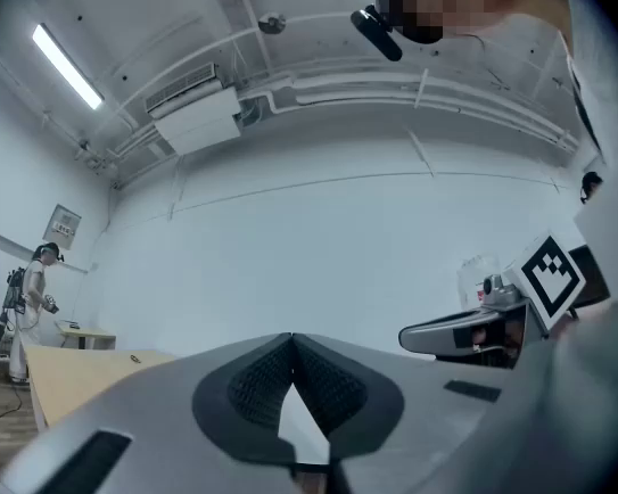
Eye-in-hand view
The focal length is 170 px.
* **distance from camera to the surface at <238, 237>:** 137cm.
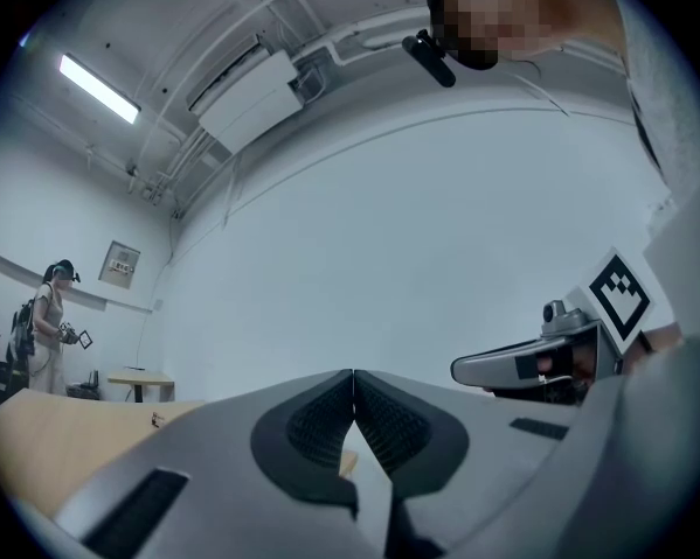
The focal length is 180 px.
* **distance from camera to the surface at <237, 200>:** 150cm.
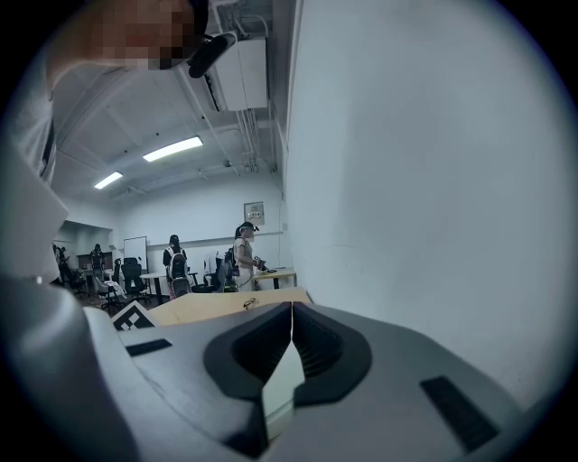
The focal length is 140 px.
* **distance from camera to the surface at <283, 281>:** 299cm.
